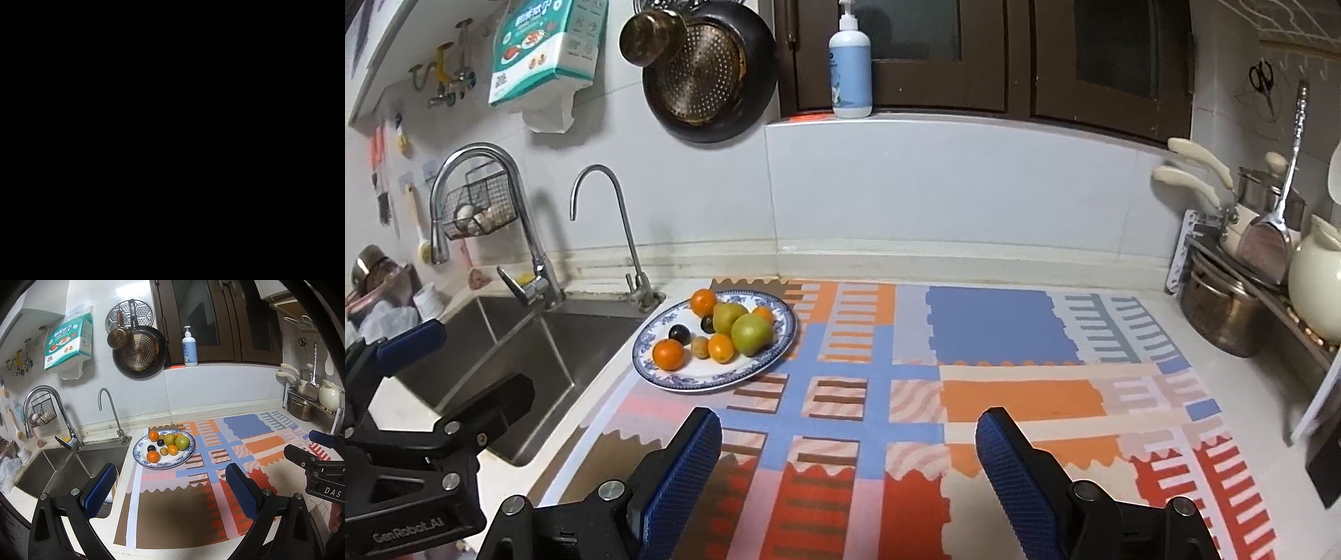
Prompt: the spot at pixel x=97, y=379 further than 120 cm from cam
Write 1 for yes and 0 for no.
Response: 0

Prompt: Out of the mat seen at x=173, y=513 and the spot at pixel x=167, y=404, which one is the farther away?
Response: The spot at pixel x=167, y=404.

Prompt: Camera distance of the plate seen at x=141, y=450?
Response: 45.9 cm.

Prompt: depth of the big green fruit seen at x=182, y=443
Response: 41.8 cm.

